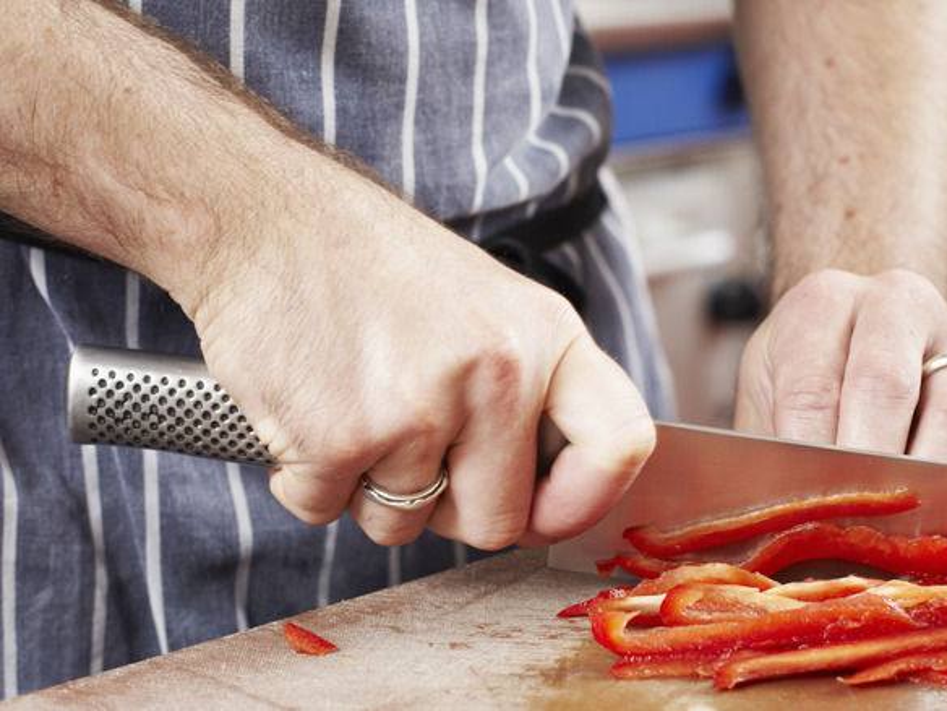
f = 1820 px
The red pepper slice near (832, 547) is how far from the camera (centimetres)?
Close to 53.7 cm.
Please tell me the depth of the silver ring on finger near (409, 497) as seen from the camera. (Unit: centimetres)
I'd say 48.1 cm.
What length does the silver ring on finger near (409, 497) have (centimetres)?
2.2 cm.
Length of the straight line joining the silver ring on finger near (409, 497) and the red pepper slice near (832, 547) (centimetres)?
About 13.2 cm.
